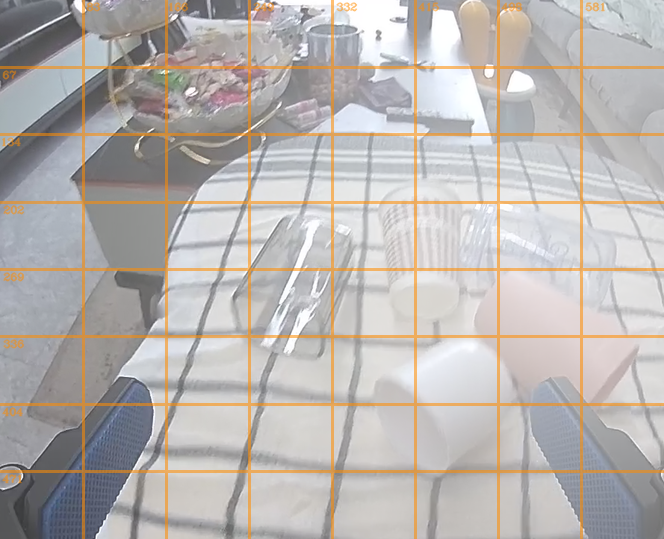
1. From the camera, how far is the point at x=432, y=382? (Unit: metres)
The point at x=432, y=382 sits about 0.24 m away.
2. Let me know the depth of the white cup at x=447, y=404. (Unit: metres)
Close to 0.23 m.
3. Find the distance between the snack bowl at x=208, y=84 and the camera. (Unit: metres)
I'd estimate 0.68 m.
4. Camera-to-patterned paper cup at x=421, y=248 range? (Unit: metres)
Estimated at 0.33 m.
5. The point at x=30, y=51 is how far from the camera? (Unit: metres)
It's about 1.48 m away.
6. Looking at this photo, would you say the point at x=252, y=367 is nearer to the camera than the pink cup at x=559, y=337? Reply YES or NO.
NO.
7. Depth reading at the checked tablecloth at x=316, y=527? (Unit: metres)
The depth is 0.24 m.
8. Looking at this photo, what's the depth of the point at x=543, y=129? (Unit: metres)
The depth is 1.60 m.
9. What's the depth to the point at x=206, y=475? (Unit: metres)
0.26 m from the camera.
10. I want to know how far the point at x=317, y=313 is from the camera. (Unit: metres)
Somewhere near 0.31 m.
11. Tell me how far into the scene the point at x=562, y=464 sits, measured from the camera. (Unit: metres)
I'd estimate 0.09 m.
